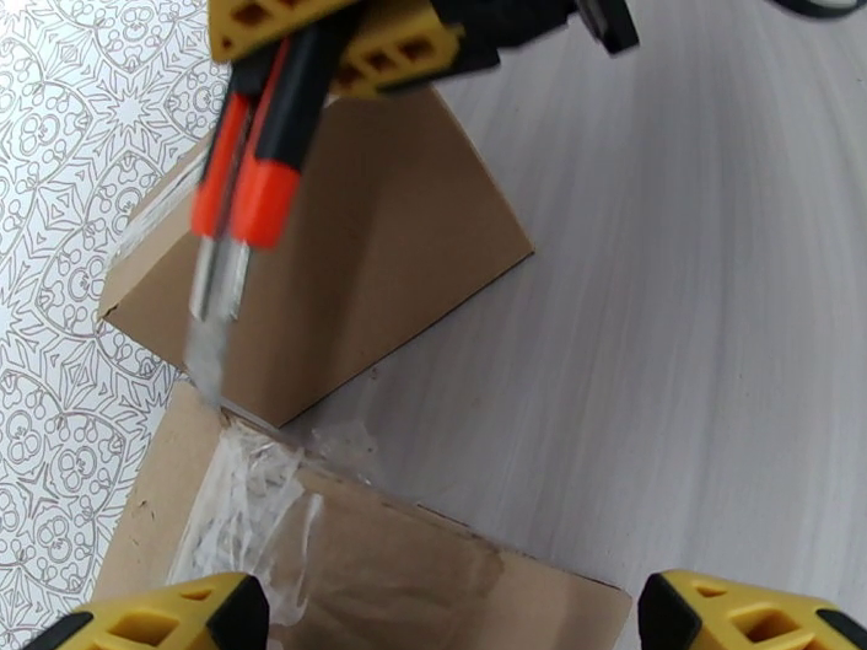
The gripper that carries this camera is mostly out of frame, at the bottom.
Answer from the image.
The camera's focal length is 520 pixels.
### Looking at the image, is the orange-and-black utility knife @ [251, 184] situated on the gripper's left or right?
Left!

### What's the gripper-frame vertical offset between the gripper's line and the orange-and-black utility knife @ [251, 184] (centimeters)?
The orange-and-black utility knife @ [251, 184] is 7.0 centimeters up.

### Would moving the gripper 2.7 centimeters in its pointing direction leave it still before the orange-and-black utility knife @ [251, 184]?
yes

